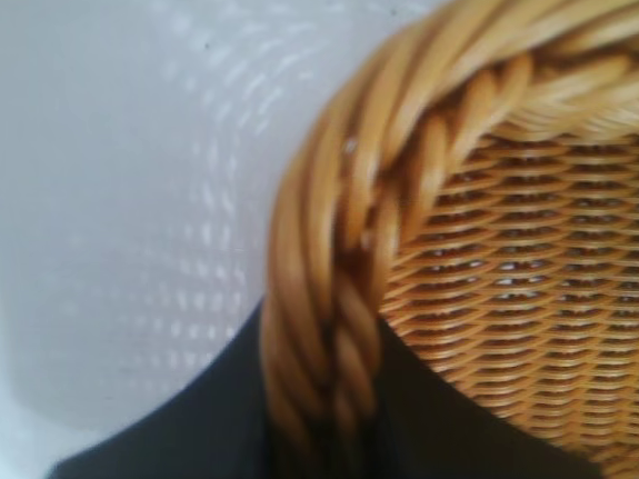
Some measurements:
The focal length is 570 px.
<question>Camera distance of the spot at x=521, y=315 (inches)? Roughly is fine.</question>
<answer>6 in</answer>
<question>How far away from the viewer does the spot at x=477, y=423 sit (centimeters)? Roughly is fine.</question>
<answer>7 cm</answer>
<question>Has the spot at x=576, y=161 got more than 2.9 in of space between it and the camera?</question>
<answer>yes</answer>
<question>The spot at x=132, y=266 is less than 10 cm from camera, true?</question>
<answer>no</answer>
